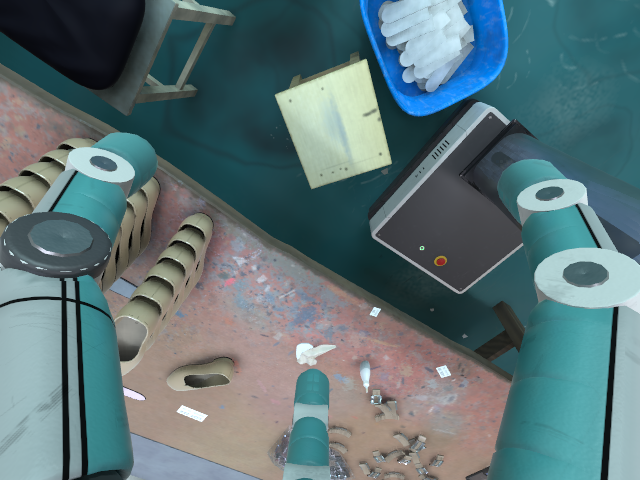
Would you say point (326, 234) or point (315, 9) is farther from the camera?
point (326, 234)

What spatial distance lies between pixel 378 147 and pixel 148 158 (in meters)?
0.785

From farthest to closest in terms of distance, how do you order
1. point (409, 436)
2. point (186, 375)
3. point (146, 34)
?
1. point (409, 436)
2. point (186, 375)
3. point (146, 34)

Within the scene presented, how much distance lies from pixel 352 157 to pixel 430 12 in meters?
0.578

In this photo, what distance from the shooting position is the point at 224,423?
1007 mm

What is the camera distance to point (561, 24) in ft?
3.424

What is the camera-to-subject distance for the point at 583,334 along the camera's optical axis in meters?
0.056

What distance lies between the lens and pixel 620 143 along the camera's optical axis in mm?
1225

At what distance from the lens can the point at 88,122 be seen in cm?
54.5

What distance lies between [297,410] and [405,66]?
1.182m

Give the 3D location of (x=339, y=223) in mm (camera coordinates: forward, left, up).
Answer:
(1466, -89, 76)

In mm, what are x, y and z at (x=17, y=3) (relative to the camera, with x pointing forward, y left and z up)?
(630, 595, 465)

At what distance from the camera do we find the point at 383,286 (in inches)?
64.72

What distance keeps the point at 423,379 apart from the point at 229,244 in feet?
2.013

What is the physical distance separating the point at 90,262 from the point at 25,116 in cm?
68.7

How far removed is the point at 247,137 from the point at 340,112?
60.4 cm

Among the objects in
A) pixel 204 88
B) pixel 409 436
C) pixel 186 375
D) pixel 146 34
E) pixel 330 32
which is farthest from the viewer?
pixel 204 88

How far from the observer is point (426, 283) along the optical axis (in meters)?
1.620

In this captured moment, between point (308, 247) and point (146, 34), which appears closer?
point (146, 34)

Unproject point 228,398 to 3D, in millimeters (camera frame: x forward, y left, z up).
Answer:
(935, 267, -463)

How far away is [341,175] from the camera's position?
0.878 meters

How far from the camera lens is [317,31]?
108.7cm
